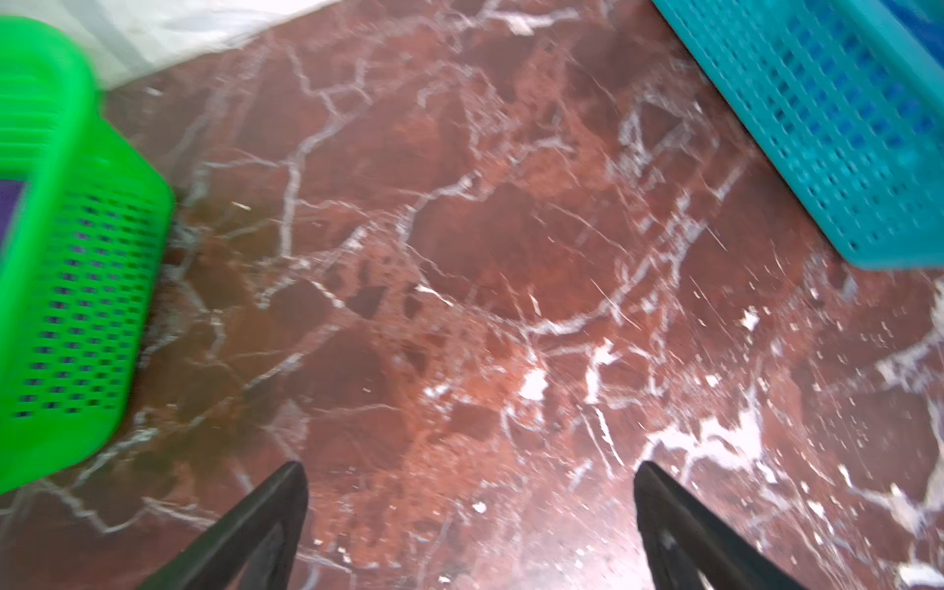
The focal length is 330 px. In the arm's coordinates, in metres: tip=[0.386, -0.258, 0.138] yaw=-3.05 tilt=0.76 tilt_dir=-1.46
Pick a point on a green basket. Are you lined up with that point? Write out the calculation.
Green basket: pixel (86, 232)
Spot straight below the gripper: (471, 438)
Gap right in the image ≈ -0.214 m
Gap up in the image ≈ 0.108 m
Image right, in the arm's axes = (cos(yaw), sin(yaw)) = (cos(-3.05), sin(-3.05)) = (-0.996, -0.091)
Image up, in the arm's axes = (-sin(yaw), cos(yaw)) = (0.091, -0.996)
Move = gap right × image right + gap up × image up = -0.214 × (-0.996, -0.091) + 0.108 × (0.091, -0.996) = (0.223, -0.088) m
New position = tip + move = (0.386, -0.258) + (0.223, -0.088) = (0.609, -0.346) m
Length of the move = √(0.223² + (-0.088)²) = 0.240 m
Lined up (within 0.02 m)? 0.240 ≥ 0.02, so no
